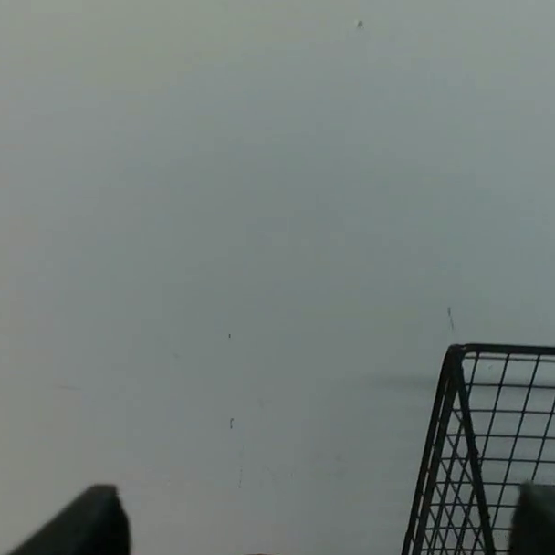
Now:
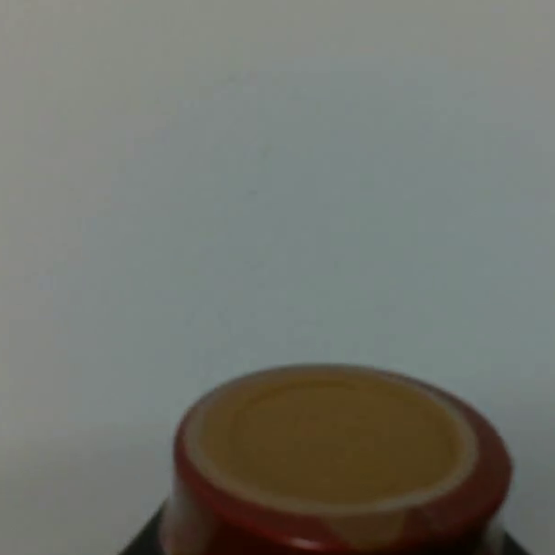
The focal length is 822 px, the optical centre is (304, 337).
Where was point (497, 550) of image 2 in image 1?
on the gripper
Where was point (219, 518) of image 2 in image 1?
on the gripper
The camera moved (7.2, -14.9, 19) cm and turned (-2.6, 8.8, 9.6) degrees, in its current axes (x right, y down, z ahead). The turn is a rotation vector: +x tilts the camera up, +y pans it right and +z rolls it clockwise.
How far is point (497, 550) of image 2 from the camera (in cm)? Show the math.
Same point in image 1: it moves with the camera, so can't triangulate
Depth ≈ 9.4 cm
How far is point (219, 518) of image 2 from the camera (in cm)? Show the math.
Same point in image 1: it moves with the camera, so can't triangulate
Depth ≈ 7.6 cm
